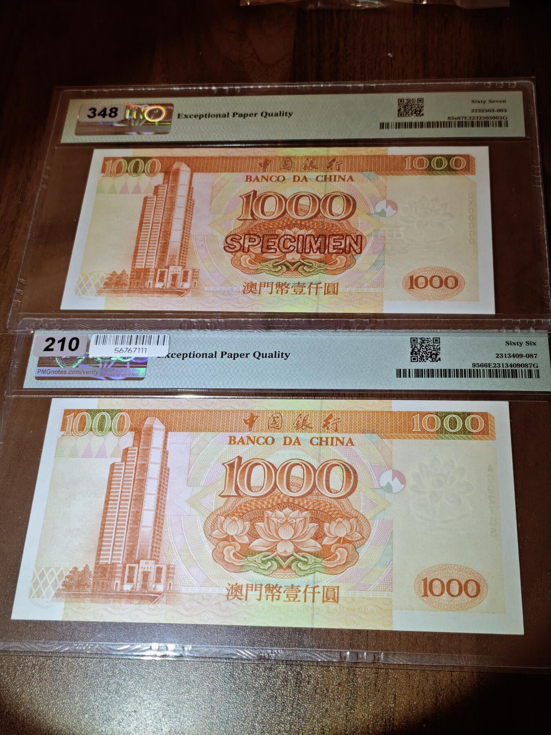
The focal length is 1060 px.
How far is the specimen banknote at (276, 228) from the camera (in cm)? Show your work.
Edges: (77, 228), (490, 228)
Real size ≈ 16.2 cm
Size in pixels = 490 - 77 = 413 px
Depth = focal length · real size / size in pixels = 1060 · 16.2 / 413 = 41.6 cm
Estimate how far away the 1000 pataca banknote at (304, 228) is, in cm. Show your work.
Edges: (76, 228), (490, 228)
Real size ≈ 16.3 cm
Size in pixels = 490 - 76 = 414 px
Depth = focal length · real size / size in pixels = 1060 · 16.3 / 414 = 41.7 cm
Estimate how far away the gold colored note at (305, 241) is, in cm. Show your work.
Edges: (77, 230), (492, 230)
Real size ≈ 16.3 cm
Size in pixels = 492 - 77 = 415 px
Depth = focal length · real size / size in pixels = 1060 · 16.3 / 415 = 41.6 cm
